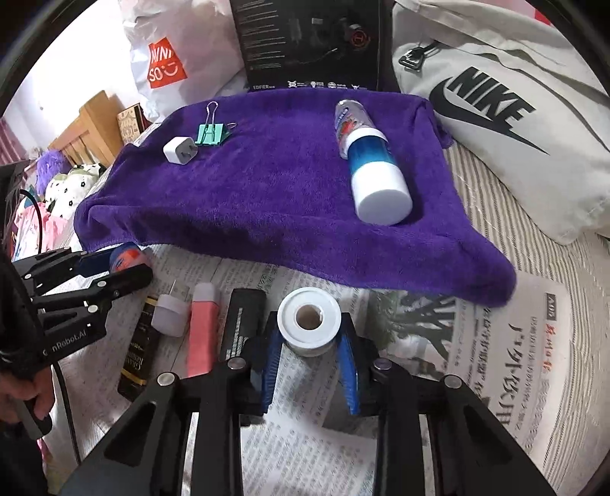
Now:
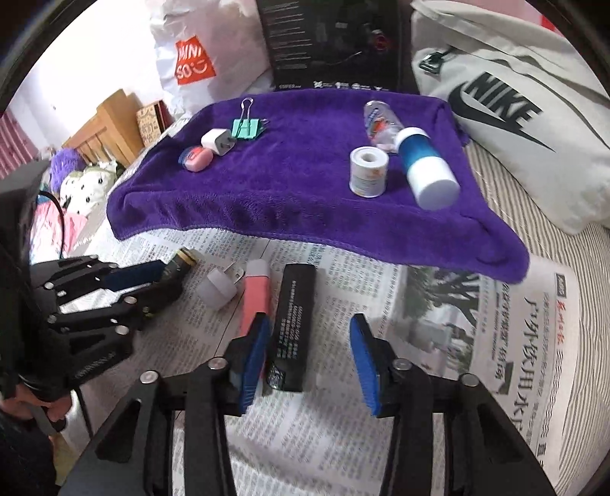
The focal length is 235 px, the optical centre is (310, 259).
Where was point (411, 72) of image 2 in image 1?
[392, 69]
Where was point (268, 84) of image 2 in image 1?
[242, 84]
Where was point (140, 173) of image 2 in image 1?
[105, 185]
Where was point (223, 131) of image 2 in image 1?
[185, 138]
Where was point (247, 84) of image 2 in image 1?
[220, 85]
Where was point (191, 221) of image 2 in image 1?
[150, 237]
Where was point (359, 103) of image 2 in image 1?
[331, 103]
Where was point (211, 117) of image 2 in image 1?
[180, 121]
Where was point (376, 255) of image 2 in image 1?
[334, 277]
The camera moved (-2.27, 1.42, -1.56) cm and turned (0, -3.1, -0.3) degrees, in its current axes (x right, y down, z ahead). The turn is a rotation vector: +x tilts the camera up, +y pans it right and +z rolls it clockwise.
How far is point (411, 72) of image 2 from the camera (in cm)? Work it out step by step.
Same point in image 1: (392, 69)
Lens distortion: too large to triangulate
Depth: about 24.3 cm
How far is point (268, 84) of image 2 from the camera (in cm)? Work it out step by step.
Same point in image 1: (242, 84)
Lens distortion: too large to triangulate
Depth: about 32.7 cm
